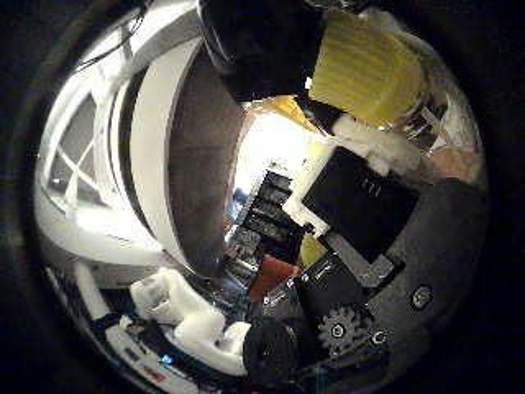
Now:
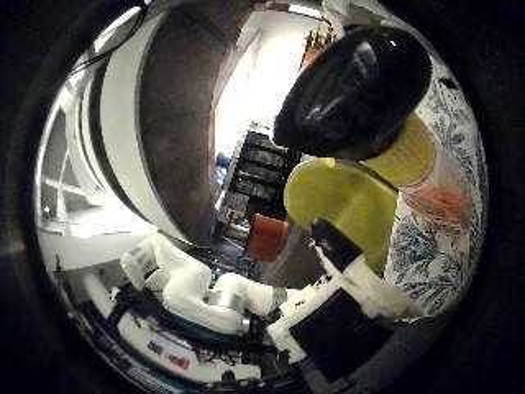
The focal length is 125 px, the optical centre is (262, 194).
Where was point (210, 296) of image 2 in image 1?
[222, 341]
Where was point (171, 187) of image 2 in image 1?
[186, 214]
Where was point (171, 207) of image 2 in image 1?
[182, 233]
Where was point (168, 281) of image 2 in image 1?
[180, 320]
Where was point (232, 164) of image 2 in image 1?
[248, 201]
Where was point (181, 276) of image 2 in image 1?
[194, 319]
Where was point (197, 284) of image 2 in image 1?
[210, 330]
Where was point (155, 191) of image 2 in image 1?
[170, 214]
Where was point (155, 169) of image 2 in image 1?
[174, 194]
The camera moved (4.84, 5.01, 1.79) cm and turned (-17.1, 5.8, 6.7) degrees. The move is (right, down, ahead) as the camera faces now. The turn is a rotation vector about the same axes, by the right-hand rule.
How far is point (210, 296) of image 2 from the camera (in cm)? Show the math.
Same point in image 1: (222, 341)
Lens distortion: too large to triangulate
Depth ≈ 24.0 cm
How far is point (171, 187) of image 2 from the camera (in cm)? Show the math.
Same point in image 1: (186, 214)
Lens distortion: too large to triangulate
Depth ≈ 187.0 cm
